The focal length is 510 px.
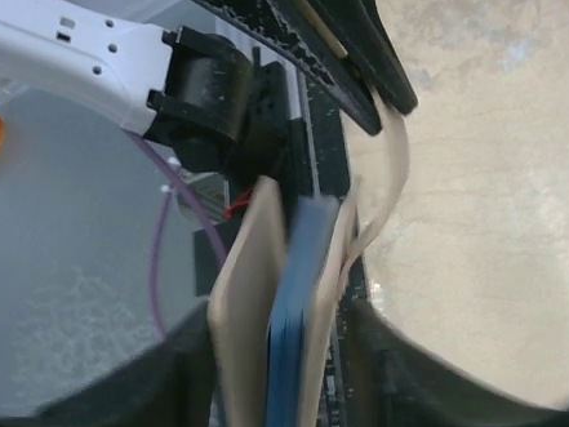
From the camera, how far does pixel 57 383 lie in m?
0.534

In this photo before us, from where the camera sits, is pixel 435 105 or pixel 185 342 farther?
pixel 435 105

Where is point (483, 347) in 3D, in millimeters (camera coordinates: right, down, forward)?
(138, 93, 343)

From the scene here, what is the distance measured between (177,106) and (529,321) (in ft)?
0.914

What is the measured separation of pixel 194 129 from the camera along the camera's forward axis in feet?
1.186

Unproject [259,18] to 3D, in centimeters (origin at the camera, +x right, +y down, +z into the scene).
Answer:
(-0.6, -4.6, 12.4)

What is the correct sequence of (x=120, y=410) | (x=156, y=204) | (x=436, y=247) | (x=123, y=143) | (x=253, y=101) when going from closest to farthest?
(x=120, y=410) < (x=436, y=247) < (x=253, y=101) < (x=156, y=204) < (x=123, y=143)

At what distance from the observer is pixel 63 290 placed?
1.885 ft

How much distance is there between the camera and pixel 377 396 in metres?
0.083

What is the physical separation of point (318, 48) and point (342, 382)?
0.313 meters

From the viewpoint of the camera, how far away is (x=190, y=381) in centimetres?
8.8

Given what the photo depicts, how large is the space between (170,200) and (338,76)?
41.8 centimetres

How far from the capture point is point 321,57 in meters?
0.130

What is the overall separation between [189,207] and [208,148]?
14.8 centimetres

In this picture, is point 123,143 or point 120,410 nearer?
point 120,410

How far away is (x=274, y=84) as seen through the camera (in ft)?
1.657

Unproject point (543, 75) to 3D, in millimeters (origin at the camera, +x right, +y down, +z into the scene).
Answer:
(194, -103, 385)

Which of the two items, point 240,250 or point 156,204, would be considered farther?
point 156,204

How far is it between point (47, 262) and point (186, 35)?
1.227ft

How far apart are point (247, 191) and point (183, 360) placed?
38.2 cm

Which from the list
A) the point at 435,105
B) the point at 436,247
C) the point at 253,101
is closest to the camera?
the point at 436,247

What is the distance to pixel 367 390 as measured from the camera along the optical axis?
0.094 metres

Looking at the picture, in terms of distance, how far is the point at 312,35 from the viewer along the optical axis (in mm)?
125
